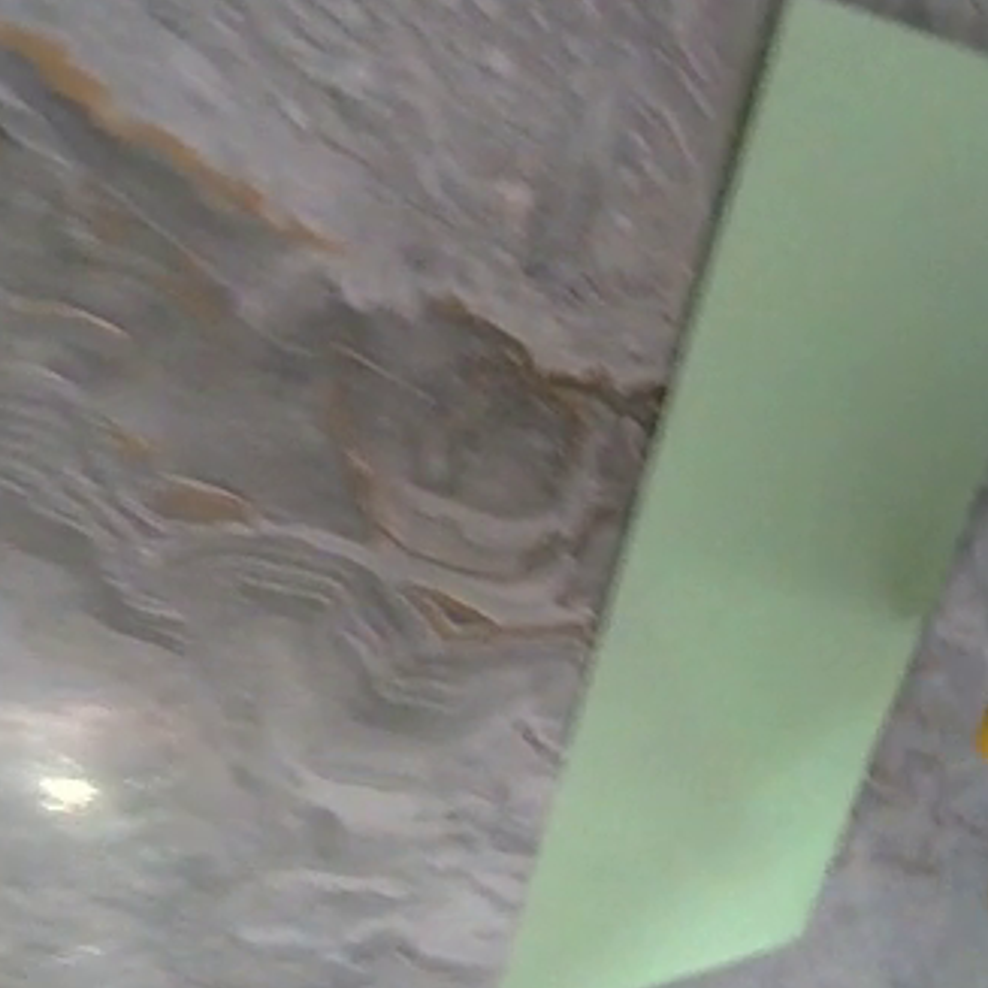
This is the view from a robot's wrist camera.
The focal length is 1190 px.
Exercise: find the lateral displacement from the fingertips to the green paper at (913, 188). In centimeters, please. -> right: 9.7
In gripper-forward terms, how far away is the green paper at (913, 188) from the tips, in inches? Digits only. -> 5.9
